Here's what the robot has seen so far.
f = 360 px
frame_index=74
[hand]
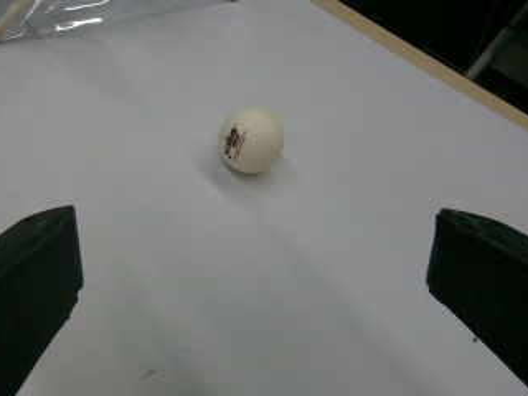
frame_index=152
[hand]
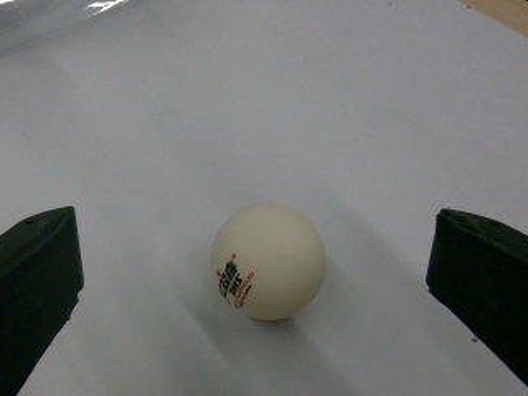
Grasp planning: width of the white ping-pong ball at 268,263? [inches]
About 1.4in, judging by the image.

